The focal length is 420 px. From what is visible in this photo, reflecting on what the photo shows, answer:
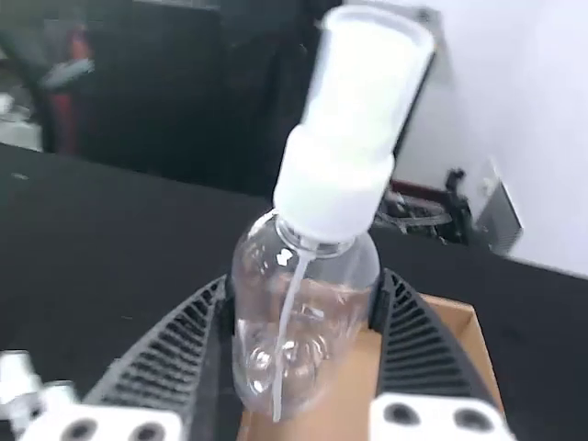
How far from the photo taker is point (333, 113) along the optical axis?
0.272ft

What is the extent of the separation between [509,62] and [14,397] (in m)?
1.402

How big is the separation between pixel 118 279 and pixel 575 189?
0.853 metres

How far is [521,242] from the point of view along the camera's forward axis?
99.5cm

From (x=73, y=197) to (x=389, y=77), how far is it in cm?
41.5

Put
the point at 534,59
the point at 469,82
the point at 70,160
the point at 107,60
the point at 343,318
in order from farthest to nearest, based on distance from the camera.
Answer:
the point at 469,82 > the point at 534,59 > the point at 107,60 > the point at 70,160 > the point at 343,318

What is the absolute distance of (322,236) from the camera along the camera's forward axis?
0.099 meters

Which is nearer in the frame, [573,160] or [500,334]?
[500,334]

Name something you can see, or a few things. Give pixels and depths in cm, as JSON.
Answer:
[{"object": "bottle", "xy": [303, 313], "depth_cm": 11.9}]

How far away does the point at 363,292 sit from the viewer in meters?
0.118

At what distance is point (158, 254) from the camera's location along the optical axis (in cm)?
37.5

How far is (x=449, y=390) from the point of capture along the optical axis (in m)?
0.085

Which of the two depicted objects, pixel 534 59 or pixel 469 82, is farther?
pixel 469 82

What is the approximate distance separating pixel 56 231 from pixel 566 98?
39.52 inches

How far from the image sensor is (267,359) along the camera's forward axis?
13.3cm

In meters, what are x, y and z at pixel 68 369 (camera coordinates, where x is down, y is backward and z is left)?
(0.106, -0.288, 0.151)

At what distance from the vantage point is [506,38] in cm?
127.6

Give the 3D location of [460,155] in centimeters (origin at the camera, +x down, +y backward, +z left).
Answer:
(-22.0, -152.4, -62.7)
